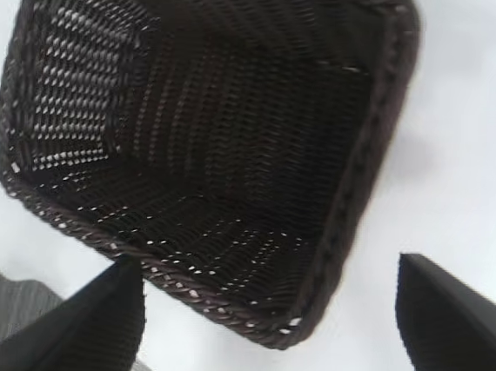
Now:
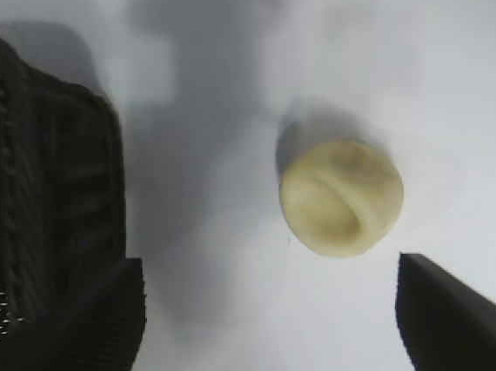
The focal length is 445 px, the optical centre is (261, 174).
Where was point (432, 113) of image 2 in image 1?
out of view
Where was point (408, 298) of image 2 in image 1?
on the gripper
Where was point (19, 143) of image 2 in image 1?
[393, 87]
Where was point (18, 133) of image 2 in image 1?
[395, 77]
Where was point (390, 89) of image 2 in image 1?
out of view
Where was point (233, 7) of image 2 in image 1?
out of view
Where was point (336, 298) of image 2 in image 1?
out of view
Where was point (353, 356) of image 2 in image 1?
out of view
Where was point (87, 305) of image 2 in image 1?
on the gripper
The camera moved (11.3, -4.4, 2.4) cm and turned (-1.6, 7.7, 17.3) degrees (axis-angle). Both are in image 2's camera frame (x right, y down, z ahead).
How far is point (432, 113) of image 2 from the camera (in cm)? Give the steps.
In image 1: out of view, so can't triangulate
Estimated depth ≈ 23.9 cm
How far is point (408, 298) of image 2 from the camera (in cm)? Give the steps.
In image 1: it moves with the camera, so can't triangulate
Estimated depth ≈ 11.2 cm
